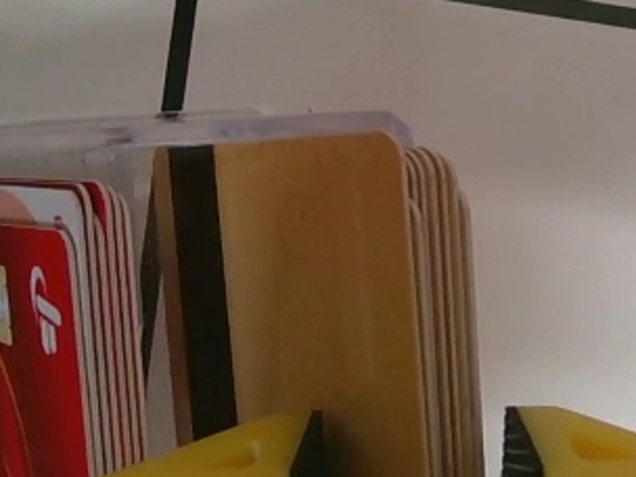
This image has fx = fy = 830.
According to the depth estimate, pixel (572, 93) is 152 millimetres from the camera.
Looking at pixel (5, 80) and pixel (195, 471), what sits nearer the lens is pixel (195, 471).
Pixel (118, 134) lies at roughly 155 millimetres from the camera.
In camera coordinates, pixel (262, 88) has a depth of 154 millimetres.
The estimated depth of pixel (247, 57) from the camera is 153 millimetres.
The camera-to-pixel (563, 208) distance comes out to 155 millimetres.
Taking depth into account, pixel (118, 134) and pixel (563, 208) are 85 millimetres apart.
